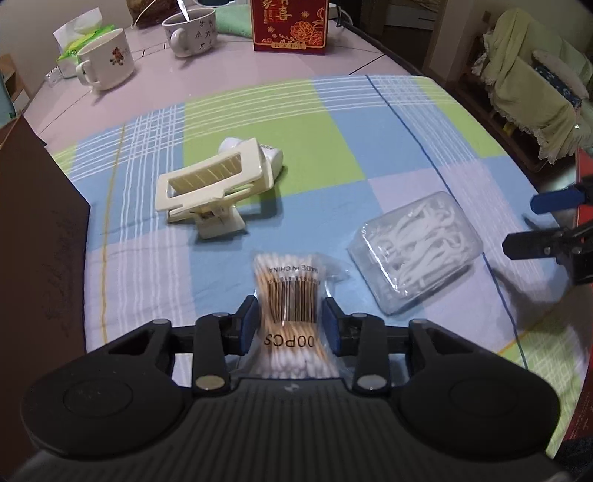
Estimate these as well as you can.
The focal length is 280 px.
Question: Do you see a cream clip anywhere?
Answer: Yes

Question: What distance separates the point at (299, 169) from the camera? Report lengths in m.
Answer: Around 0.225 m

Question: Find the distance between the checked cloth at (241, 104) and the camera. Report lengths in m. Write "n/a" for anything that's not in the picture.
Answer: Around 0.272 m

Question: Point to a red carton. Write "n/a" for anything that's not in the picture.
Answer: (289, 22)

